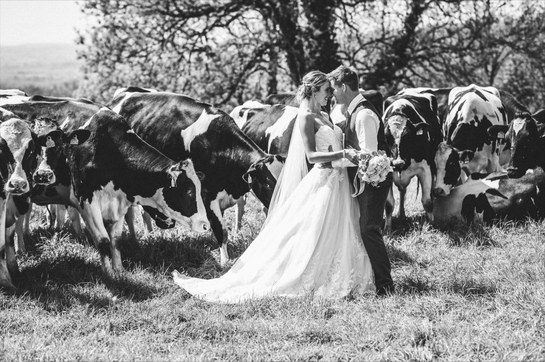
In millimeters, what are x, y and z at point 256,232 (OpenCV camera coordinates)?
(-244, 768, 16156)

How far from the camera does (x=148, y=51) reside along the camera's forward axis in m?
32.3

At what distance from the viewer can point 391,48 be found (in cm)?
3266

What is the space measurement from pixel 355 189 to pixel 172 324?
8.33 ft

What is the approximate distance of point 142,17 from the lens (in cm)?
3150

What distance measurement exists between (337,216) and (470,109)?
32.9ft

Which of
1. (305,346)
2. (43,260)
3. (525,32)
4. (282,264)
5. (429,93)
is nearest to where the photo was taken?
(305,346)

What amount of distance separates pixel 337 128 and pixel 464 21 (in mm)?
21864

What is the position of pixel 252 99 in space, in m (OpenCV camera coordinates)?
(-0.64, -2.52, 33.31)

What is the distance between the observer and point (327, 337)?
9437 millimetres

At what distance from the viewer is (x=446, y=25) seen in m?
35.8

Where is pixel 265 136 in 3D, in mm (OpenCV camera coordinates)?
(-120, -750, 18016)

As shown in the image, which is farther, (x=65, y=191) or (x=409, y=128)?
(x=409, y=128)

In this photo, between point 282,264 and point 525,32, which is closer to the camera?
point 282,264

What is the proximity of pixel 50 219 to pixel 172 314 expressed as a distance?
791 cm

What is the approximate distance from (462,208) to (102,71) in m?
17.9

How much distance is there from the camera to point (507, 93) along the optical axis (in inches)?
964

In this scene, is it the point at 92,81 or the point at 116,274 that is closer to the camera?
the point at 116,274

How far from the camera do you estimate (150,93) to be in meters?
17.5

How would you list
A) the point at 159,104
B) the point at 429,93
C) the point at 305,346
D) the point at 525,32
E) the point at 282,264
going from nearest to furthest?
the point at 305,346, the point at 282,264, the point at 159,104, the point at 429,93, the point at 525,32

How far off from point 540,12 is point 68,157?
2362 centimetres

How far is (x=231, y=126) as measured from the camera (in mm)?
15586

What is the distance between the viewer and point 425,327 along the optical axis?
30.9ft
